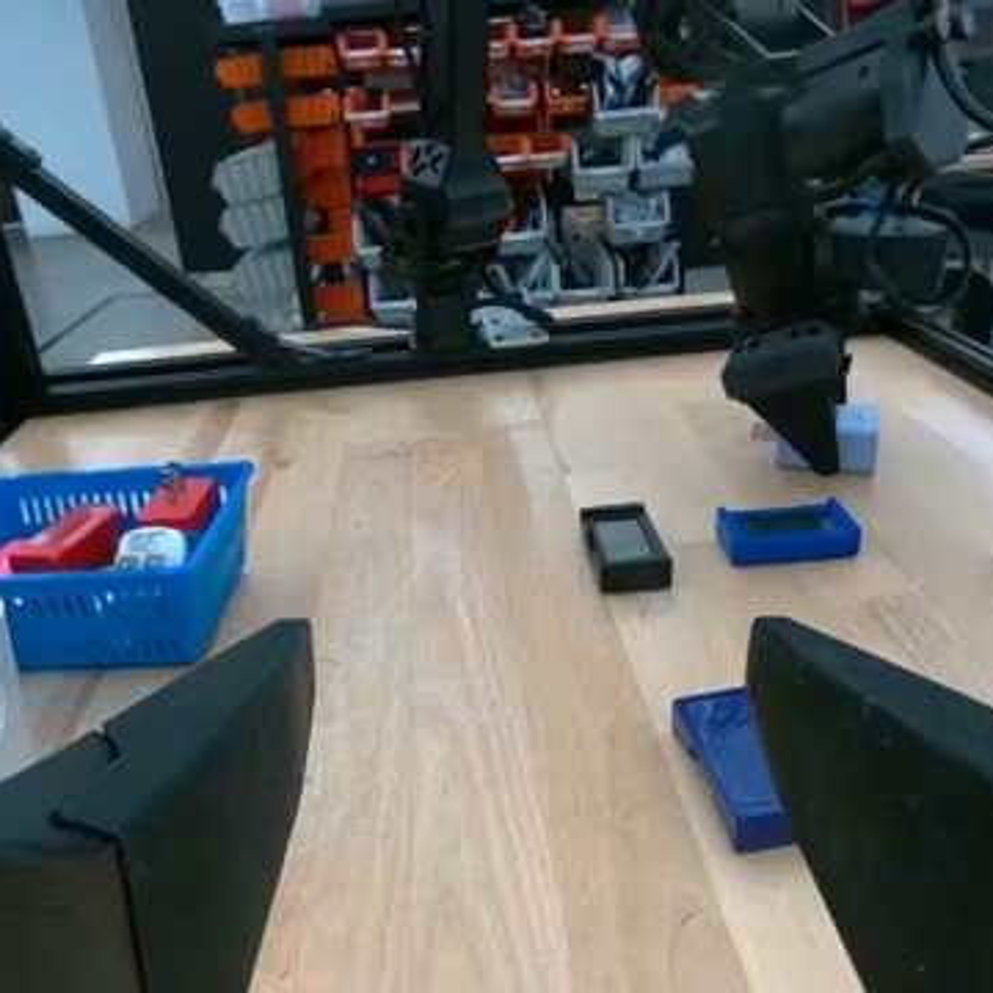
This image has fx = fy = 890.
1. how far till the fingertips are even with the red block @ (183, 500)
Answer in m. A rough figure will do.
0.31 m
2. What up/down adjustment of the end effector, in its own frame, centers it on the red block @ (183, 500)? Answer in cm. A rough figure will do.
10 cm down
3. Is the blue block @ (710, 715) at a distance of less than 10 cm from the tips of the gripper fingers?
No
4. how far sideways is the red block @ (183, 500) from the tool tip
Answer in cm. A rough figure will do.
14 cm left
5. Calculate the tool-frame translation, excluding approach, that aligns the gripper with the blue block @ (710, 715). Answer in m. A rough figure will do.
0.08 m right and 0.13 m down
